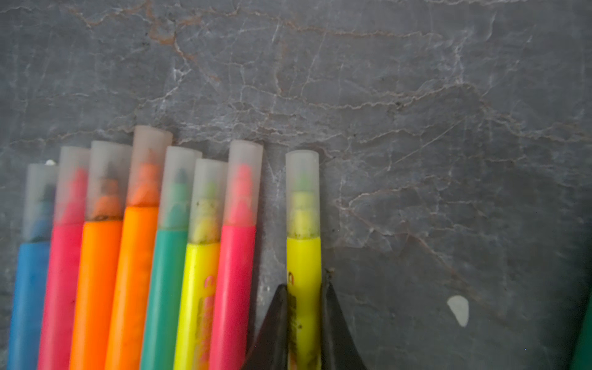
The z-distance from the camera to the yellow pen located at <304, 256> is 9 centimeters.
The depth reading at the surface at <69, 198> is 10 centimeters.
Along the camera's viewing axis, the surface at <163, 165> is 10 centimeters out.
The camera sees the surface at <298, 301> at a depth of 8 centimeters.
